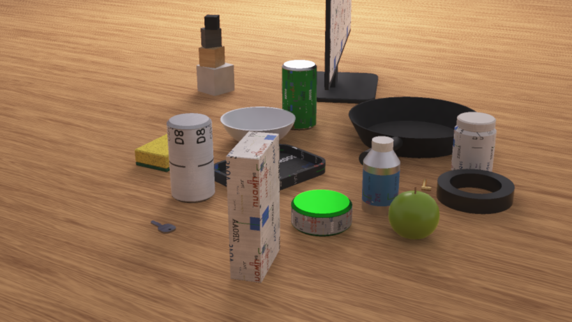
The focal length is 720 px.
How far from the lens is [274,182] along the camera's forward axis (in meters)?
0.888

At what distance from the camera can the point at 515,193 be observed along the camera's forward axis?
3.633 ft

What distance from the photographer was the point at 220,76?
159.1cm

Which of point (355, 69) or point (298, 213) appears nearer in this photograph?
point (298, 213)

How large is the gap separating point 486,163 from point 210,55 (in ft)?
2.258

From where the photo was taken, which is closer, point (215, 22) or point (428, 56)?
point (215, 22)

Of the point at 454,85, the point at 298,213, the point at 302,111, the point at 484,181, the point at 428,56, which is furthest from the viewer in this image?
the point at 428,56

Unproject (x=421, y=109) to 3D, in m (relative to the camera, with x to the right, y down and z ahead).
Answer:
(0.264, -0.100, 1.418)

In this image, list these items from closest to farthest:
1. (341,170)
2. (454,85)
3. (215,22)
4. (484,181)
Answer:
(484,181)
(341,170)
(215,22)
(454,85)

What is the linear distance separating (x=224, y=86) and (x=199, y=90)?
0.061 metres

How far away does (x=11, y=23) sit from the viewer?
2.365 meters

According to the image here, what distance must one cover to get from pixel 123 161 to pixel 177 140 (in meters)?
0.231

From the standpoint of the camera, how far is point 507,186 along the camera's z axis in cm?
107.5

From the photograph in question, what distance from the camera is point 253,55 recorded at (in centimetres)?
193.5

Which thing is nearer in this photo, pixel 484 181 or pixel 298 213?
pixel 298 213

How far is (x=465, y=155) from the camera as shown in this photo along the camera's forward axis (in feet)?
3.739

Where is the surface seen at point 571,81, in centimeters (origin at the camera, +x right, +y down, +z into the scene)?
(66.4, -18.5, 168.8)

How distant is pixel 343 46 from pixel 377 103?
0.277 m

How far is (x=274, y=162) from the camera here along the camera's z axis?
34.60 inches

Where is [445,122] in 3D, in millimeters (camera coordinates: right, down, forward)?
(306, -73, 1388)

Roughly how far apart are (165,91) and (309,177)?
1.943ft

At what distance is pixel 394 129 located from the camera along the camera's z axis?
137.2 centimetres

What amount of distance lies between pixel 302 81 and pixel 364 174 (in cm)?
35.9
